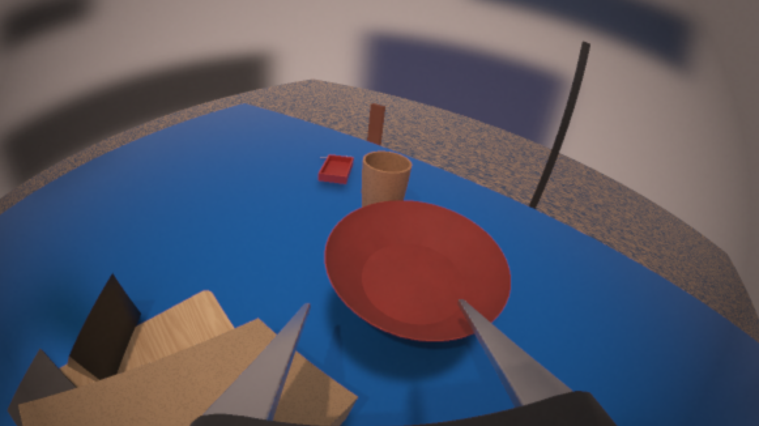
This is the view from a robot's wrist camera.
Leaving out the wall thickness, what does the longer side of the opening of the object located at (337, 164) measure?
6.2 cm
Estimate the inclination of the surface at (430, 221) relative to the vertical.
45 degrees
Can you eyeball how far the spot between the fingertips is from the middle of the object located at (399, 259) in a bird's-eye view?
7.9 cm
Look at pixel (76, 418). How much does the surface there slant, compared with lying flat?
24 degrees
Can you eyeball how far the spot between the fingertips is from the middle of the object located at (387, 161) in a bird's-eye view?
18.1 cm
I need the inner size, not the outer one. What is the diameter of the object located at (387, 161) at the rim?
5.0 cm
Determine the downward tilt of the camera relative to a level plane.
36 degrees
